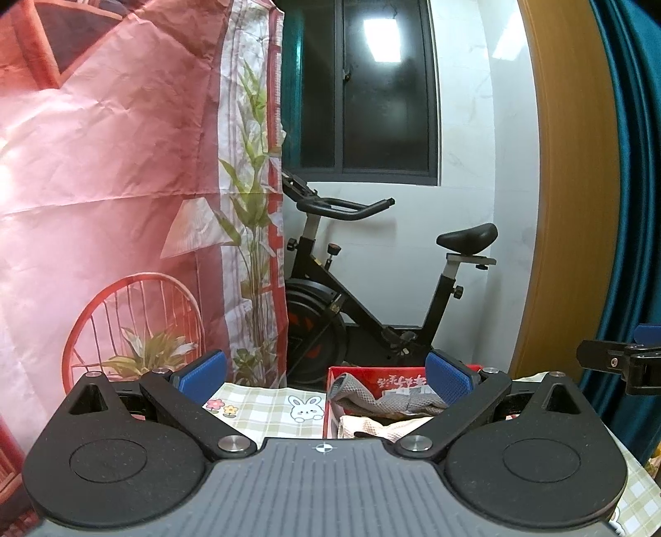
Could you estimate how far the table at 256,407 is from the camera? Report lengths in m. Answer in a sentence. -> From the viewpoint of this photo, the table at 256,407 is 0.63 meters away.
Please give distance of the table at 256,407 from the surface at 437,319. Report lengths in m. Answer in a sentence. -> A straight line from the table at 256,407 to the surface at 437,319 would be 0.84 meters long.
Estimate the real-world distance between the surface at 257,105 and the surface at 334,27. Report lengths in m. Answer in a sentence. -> From the surface at 257,105 to the surface at 334,27 it is 1.07 meters.
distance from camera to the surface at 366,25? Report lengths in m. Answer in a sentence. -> In this image, the depth of the surface at 366,25 is roughly 1.29 meters.
